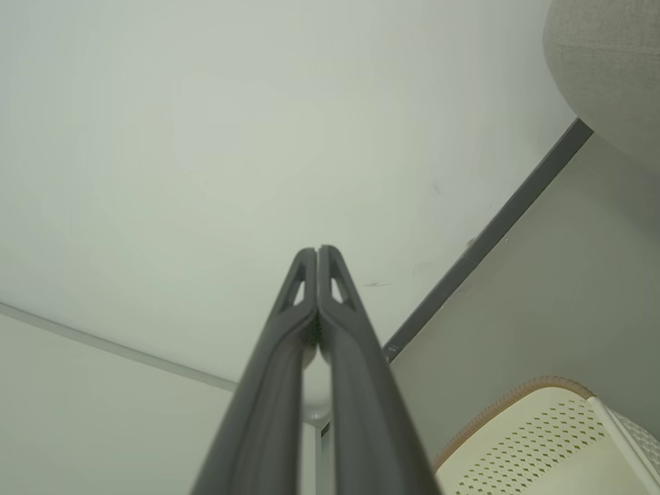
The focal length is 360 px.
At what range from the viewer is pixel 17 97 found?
633 millimetres

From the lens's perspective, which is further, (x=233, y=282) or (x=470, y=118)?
(x=233, y=282)

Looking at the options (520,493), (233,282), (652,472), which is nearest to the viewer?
(652,472)

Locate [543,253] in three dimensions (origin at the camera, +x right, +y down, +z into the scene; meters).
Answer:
(0.395, 0.012, 0.703)

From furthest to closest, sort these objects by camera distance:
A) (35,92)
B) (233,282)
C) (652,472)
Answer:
(233,282), (35,92), (652,472)

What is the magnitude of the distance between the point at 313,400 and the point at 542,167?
772mm

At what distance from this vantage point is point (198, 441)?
0.898 meters

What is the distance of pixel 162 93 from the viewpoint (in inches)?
25.45

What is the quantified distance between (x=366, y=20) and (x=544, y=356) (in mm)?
617

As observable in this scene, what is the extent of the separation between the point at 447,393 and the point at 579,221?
0.400 m

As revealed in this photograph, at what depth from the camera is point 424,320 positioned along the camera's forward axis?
2.953 ft

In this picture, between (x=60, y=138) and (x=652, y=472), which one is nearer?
(x=652, y=472)

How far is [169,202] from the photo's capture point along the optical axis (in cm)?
75.0

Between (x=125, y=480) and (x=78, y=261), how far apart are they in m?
0.516

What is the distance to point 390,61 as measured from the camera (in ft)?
2.129

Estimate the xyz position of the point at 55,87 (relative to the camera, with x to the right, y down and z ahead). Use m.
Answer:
(-0.490, -0.288, 0.629)

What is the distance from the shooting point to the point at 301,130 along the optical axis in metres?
0.695

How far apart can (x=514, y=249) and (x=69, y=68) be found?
2.945ft

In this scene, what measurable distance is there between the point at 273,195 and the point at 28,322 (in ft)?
2.510

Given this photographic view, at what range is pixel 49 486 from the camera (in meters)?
0.673

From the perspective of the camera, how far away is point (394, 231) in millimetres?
815

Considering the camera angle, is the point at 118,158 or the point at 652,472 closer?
the point at 652,472

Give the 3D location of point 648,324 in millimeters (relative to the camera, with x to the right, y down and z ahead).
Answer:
(425, 103, 498)
